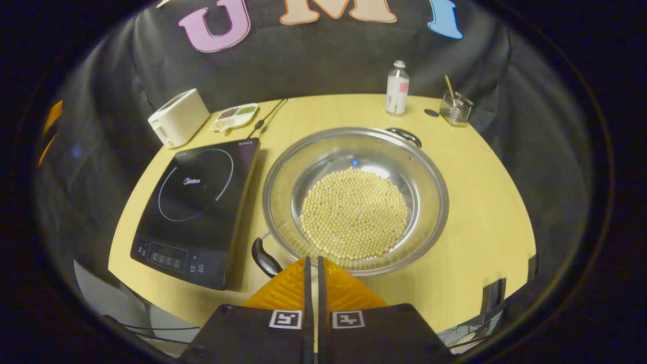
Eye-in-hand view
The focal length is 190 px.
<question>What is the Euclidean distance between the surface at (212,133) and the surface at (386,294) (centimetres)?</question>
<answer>67.4 cm</answer>
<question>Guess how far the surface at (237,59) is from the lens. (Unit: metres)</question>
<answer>0.445 m</answer>
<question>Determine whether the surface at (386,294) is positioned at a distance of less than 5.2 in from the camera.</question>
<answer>nope</answer>
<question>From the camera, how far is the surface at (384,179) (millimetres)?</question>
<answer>335 mm</answer>
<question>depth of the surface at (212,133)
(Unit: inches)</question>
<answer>20.5 in</answer>
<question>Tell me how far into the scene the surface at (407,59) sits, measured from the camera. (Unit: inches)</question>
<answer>18.2 in</answer>
